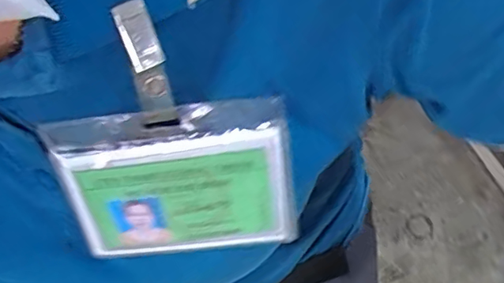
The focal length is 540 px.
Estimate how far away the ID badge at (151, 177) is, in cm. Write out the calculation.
Edge pixels: (63, 188), (289, 167)
Real size ~ 10.0 cm
Apparent size = sqrt((289 - 63)**2 + (188 - 167)**2) = 227 px
Depth = focal length * real size / apparent size = 540 * 10.0 / 227 = 23.8 cm
